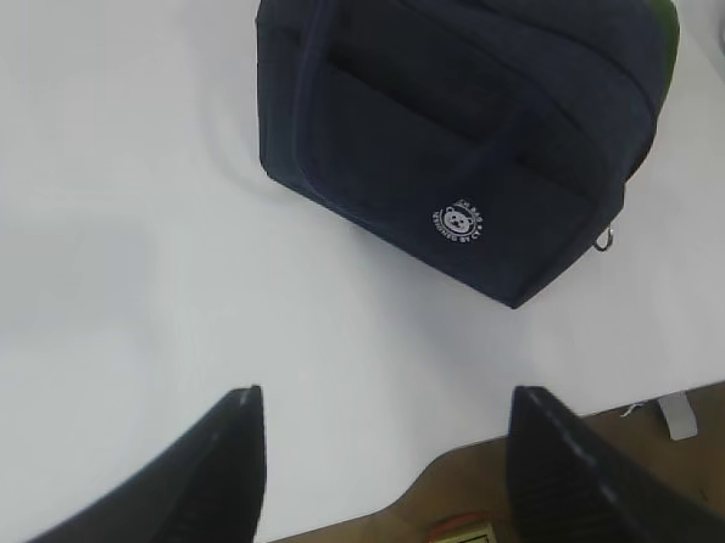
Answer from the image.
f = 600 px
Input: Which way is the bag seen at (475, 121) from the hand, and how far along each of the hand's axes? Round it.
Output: right: 5 cm, up: 4 cm, forward: 24 cm
